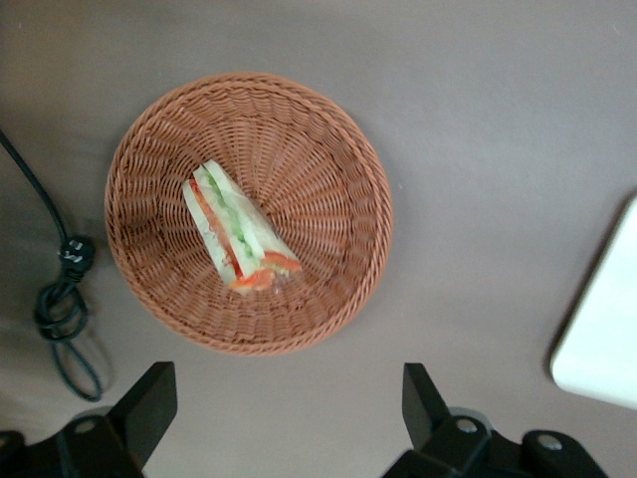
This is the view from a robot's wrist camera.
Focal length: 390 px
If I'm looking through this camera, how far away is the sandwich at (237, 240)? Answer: Around 34.0 cm
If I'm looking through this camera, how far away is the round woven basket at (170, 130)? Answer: Around 38.7 cm
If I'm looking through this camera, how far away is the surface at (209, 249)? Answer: Around 34.9 cm
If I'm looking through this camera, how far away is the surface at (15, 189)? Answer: Around 43.8 cm
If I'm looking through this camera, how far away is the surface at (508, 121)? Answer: Around 41.3 cm
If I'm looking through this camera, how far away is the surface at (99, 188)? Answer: Around 43.8 cm
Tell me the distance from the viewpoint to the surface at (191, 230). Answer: Around 43.5 cm
